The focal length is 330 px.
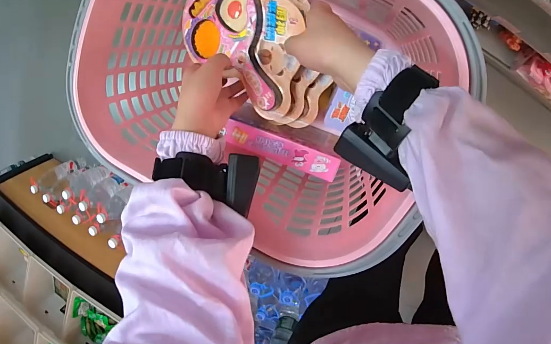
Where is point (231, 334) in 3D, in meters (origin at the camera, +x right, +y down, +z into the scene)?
(-0.034, 0.118, 0.217)

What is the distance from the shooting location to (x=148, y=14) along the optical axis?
37.8cm

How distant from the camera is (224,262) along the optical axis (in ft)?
0.777

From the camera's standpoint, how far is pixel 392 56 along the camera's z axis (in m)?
0.209

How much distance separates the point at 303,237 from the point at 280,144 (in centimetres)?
13.3

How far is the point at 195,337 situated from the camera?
21.5 centimetres

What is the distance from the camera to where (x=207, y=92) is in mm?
327

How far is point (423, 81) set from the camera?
7.56 inches

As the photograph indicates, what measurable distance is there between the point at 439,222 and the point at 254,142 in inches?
12.25

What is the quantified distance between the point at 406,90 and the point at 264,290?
94.3 centimetres

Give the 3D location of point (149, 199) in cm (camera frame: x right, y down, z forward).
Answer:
(-10.7, 2.3, 26.4)

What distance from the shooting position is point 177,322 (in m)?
0.216

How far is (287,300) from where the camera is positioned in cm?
96.7

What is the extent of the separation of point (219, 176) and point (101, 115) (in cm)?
18.5

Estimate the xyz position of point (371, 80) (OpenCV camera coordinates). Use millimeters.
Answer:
(63, -62, 206)

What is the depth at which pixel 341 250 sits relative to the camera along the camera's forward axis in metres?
0.320

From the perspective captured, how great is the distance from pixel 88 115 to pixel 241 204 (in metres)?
0.218
